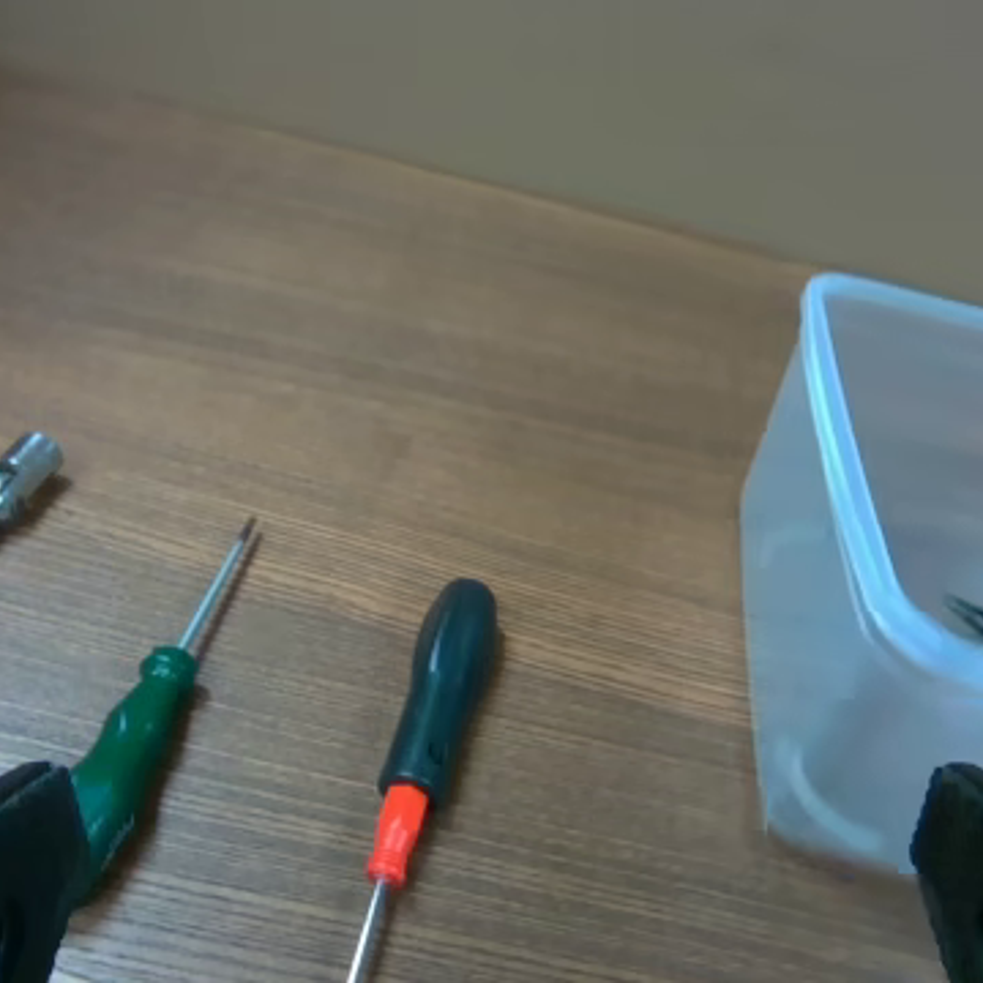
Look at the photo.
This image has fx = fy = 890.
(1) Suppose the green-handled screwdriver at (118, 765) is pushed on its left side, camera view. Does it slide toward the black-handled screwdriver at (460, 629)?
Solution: yes
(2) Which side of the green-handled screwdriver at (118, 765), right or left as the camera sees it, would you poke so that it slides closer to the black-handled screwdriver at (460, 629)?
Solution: left
